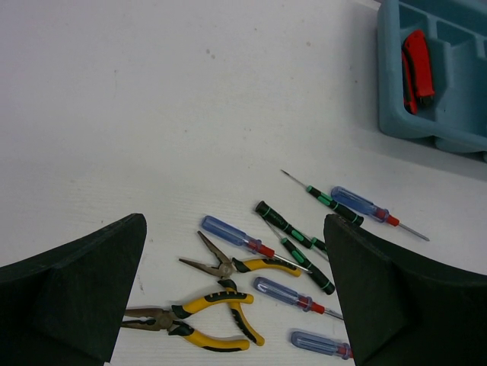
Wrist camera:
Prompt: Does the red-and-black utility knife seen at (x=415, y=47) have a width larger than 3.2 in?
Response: No

